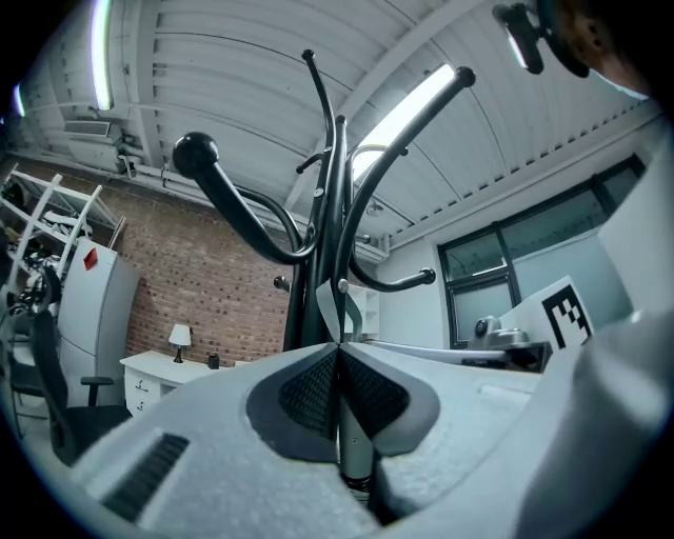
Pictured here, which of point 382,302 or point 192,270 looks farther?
point 382,302

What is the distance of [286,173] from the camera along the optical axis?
1.666 meters

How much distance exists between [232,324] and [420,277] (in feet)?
6.400

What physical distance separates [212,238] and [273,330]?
1.328 metres

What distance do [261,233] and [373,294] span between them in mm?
2458

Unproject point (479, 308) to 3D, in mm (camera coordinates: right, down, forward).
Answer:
(1905, 584, 1663)

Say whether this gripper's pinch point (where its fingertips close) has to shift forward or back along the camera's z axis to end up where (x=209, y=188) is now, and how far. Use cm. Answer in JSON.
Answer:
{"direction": "back", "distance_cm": 3.3}

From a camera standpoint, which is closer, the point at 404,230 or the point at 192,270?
the point at 192,270

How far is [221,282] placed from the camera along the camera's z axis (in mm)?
1569

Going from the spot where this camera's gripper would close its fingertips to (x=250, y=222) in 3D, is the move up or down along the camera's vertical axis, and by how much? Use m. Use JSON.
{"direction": "up", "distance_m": 0.078}

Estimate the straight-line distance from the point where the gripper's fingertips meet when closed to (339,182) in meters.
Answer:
0.165

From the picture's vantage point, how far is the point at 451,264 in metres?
2.238

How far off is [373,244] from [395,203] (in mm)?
1081

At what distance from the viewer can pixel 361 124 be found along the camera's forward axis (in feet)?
3.669

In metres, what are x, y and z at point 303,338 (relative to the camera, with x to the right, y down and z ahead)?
(-0.030, 0.066, 0.134)

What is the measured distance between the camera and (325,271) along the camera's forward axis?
138 millimetres

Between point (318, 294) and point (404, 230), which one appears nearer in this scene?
point (318, 294)

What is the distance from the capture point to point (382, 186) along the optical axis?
69.84 inches

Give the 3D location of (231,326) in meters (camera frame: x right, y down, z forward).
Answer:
(-1.168, 0.682, 1.505)

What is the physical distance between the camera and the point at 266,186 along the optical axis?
6.063ft

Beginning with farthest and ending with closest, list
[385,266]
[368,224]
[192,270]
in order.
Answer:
[385,266] → [368,224] → [192,270]

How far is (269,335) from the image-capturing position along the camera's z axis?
5.570 feet

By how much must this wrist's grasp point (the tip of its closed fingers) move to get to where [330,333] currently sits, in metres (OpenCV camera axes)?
(-0.014, 0.007, 0.025)

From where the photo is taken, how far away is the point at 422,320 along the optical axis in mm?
1982

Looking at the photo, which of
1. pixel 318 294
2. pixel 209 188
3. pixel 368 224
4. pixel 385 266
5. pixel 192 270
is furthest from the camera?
pixel 385 266

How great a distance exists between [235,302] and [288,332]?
1.874 meters

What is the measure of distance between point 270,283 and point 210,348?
1019 millimetres
